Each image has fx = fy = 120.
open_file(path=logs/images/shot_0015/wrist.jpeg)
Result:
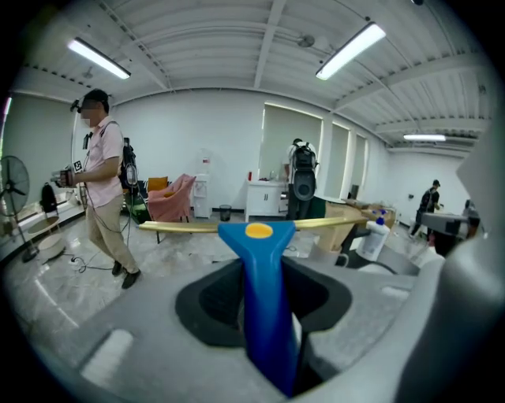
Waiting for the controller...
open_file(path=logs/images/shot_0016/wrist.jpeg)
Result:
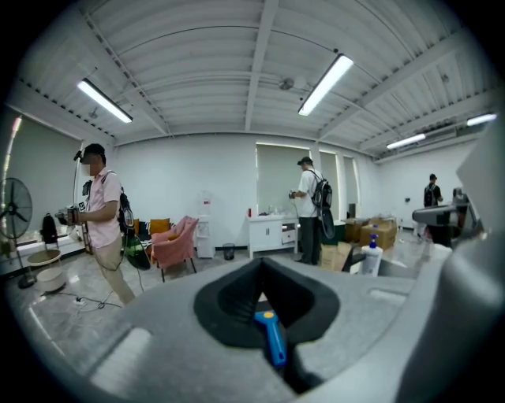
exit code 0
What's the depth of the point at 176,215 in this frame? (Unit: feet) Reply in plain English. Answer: Its depth is about 7.6 ft.
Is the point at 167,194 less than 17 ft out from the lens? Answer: yes
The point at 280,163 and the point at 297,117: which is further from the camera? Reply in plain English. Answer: The point at 280,163 lies farther out.
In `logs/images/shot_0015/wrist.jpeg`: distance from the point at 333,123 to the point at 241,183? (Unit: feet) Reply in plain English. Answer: Approximately 9.5 ft.
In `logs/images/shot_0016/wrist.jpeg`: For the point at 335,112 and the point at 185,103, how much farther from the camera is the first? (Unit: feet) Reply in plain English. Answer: Depth difference is 0.9 ft.
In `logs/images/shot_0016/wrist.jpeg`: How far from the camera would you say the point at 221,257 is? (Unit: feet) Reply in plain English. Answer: 7.1 ft from the camera.
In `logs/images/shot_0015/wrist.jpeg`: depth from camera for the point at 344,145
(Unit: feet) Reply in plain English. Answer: 8.9 ft from the camera.
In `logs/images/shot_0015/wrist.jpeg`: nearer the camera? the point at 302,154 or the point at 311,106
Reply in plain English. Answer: The point at 302,154.
